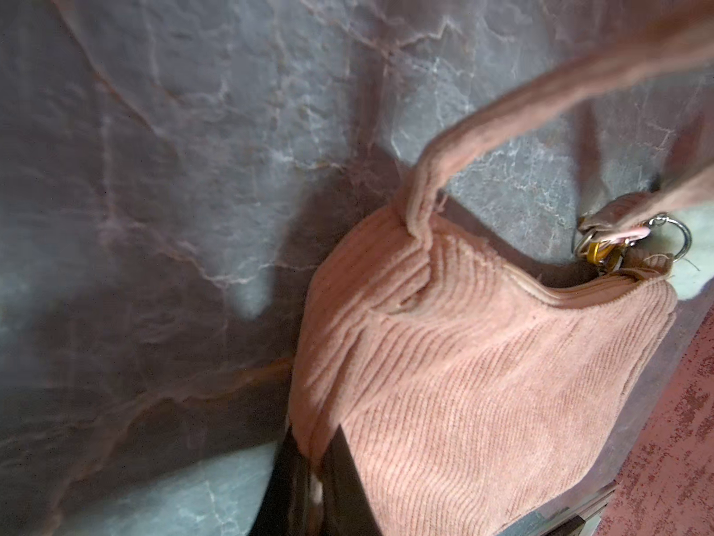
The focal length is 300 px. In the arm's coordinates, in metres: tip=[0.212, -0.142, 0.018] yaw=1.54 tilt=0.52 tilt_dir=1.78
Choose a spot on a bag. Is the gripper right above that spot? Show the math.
Bag: pixel (468, 370)
Going straight down, the gripper lands at: (300, 415)
Offset right in the picture: about 0.059 m
Offset up in the picture: about 0.009 m
Picture right, in the arm's axes = (cos(yaw), sin(yaw)) = (cos(1.54), sin(1.54)) = (0.031, 1.000)
Picture up, in the arm's axes = (-sin(yaw), cos(yaw)) = (-1.000, 0.031)
Move = offset right * picture right + offset up * picture up = 0.059 * (0.031, 1.000) + 0.009 * (-1.000, 0.031) = (-0.007, 0.059) m
Goal = tip + move = (0.212, -0.142) + (-0.007, 0.059) = (0.205, -0.083) m
Length of the move = sqrt((-0.007)^2 + 0.059^2) = 0.059 m
Lined up (within 0.02 m)? 0.059 >= 0.02, so no
